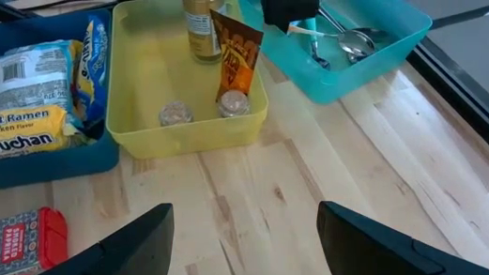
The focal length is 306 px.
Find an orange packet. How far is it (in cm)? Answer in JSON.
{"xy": [237, 49], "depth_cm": 35.4}
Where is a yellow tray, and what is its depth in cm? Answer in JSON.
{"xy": [141, 84], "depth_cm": 46.2}
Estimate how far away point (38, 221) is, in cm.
30.7
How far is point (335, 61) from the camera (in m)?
0.463
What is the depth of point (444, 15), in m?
1.838
